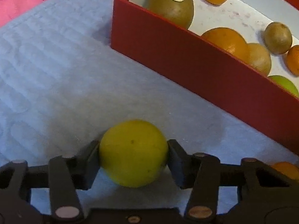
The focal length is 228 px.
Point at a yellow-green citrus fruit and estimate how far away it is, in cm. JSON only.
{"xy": [133, 153], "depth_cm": 12.1}
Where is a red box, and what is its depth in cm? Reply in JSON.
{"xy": [209, 71], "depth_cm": 18.5}
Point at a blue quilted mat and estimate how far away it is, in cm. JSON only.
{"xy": [11, 67], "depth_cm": 18.8}
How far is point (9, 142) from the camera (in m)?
0.149
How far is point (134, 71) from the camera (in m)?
0.216
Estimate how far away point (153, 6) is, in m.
0.221
